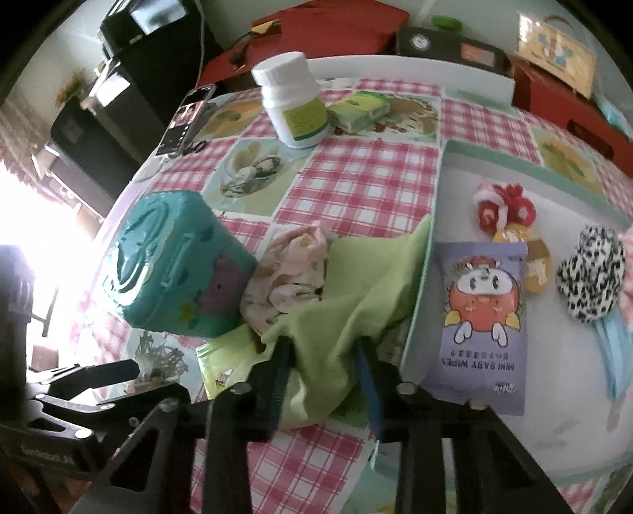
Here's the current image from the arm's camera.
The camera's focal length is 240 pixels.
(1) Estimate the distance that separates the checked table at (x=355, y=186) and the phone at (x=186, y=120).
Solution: 348 mm
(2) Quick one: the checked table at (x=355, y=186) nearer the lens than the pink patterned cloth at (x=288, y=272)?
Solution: no
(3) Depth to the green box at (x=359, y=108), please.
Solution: 209 mm
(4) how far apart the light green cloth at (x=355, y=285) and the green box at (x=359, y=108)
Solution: 195 mm
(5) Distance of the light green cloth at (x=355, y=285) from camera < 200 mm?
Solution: yes
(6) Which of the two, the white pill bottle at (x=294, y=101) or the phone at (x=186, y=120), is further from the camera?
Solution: the phone
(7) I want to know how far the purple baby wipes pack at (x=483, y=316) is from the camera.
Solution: 103 mm
